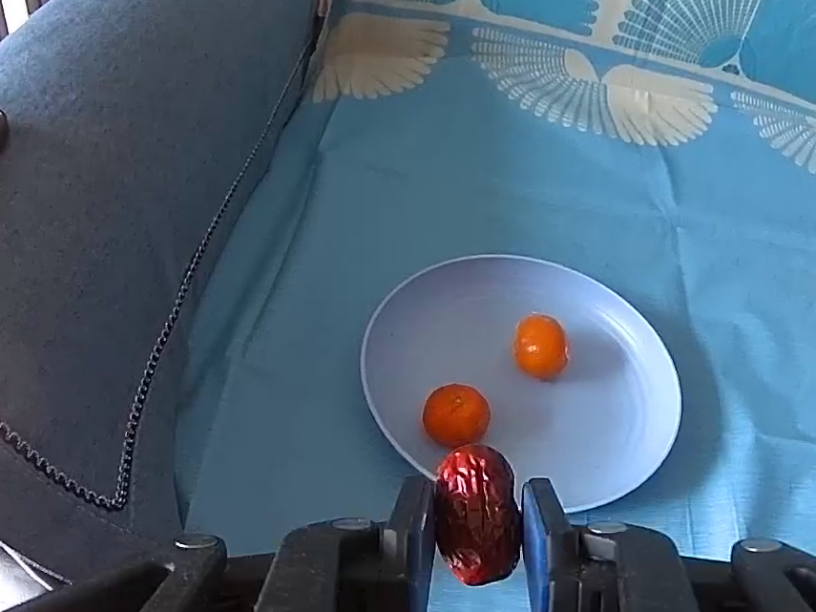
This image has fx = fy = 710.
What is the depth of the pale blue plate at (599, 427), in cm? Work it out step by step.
True size ~ 20.0 cm
Edges: (365, 336), (680, 419)
Size in the image = sqrt((680 - 365)**2 + (419 - 336)**2) = 326 px
Depth = focal length * true size / size in the image = 710 * 20.0 / 326 = 43.6 cm
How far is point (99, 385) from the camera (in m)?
0.30
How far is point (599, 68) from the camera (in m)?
0.73
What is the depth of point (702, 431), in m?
0.45
